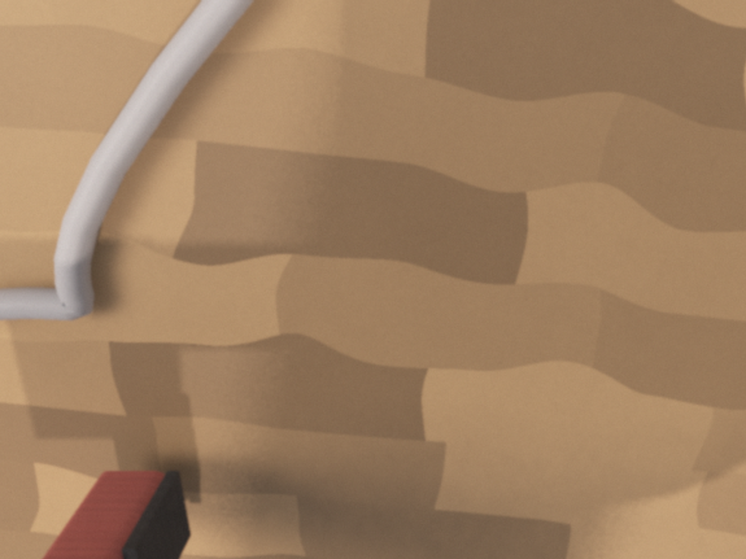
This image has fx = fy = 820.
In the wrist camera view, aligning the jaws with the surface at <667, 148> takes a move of 1 cm to the right and 5 cm up.
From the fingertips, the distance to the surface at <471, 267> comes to 3 cm.
